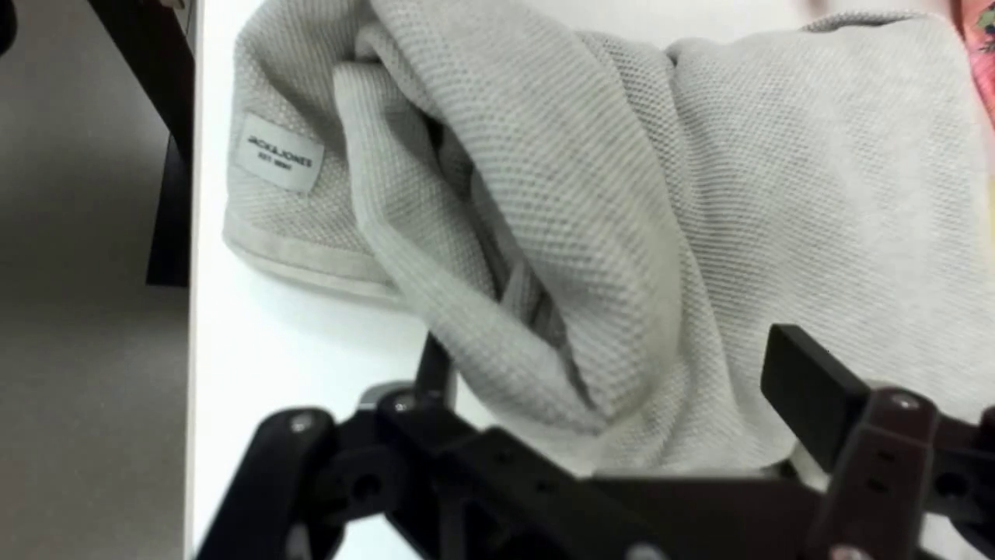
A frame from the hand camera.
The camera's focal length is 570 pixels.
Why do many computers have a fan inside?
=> The fan moves air over hot parts to keep them from overheating.
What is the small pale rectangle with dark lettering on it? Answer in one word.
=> Label
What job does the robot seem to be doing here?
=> It seems to be handling a piece of clothing, perhaps to fold or move it.
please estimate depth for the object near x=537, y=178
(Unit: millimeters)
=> 135
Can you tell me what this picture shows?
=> A black robotic gripper is positioned over a crumpled light grey knitted garment lying on a white table.
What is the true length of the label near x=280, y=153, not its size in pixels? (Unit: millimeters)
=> 30
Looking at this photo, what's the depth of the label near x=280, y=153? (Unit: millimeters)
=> 199
